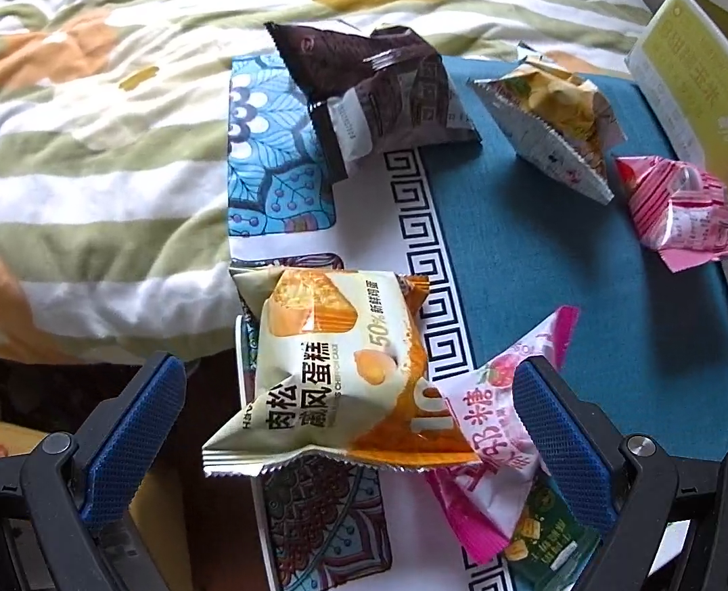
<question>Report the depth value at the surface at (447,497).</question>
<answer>0.171 metres</answer>
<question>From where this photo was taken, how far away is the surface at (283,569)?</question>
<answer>0.156 metres</answer>
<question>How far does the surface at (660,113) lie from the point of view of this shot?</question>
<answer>0.304 metres</answer>
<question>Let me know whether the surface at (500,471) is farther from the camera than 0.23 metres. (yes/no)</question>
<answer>no</answer>
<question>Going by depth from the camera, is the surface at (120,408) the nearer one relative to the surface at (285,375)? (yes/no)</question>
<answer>yes</answer>
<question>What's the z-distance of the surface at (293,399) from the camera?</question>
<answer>0.140 metres</answer>
